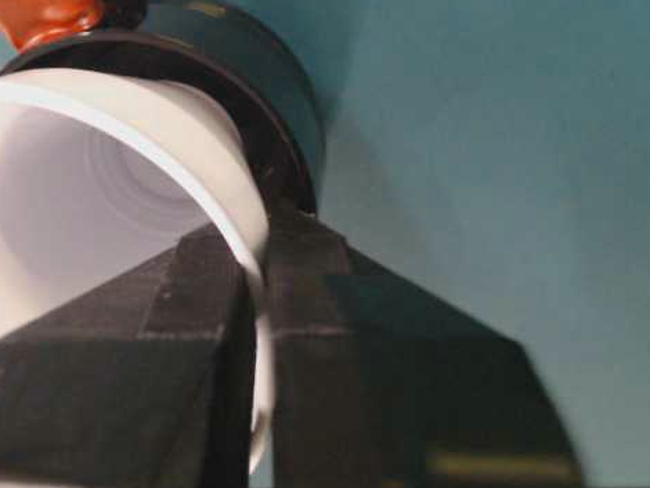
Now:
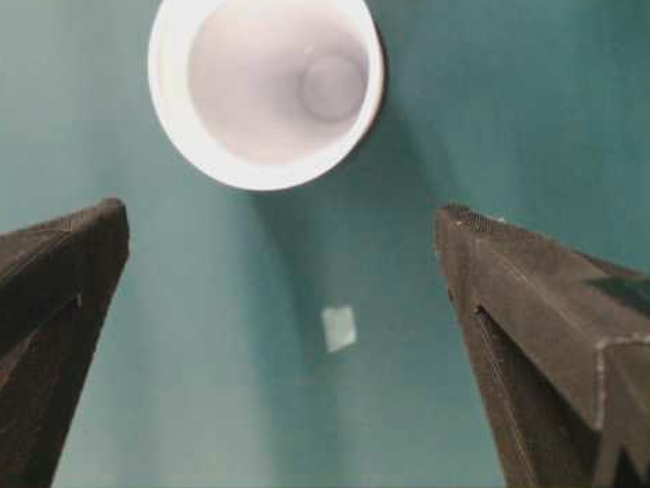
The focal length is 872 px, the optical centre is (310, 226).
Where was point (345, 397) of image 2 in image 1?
out of view
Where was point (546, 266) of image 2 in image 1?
on the gripper
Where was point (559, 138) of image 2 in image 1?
[625, 155]
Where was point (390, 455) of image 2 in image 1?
out of view
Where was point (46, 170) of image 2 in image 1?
out of view
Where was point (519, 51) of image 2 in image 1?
[554, 19]
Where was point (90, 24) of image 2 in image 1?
out of view
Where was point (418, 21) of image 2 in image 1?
out of view
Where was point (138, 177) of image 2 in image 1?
out of view
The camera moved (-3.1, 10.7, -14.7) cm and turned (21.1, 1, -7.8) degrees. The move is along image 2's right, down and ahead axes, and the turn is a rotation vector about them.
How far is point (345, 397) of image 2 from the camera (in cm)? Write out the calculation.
In image 1: out of view, so can't triangulate
Depth by eye ≈ 36.0 cm
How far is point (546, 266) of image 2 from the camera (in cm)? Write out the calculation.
In image 1: it moves with the camera, so can't triangulate
Depth by eye ≈ 8.7 cm
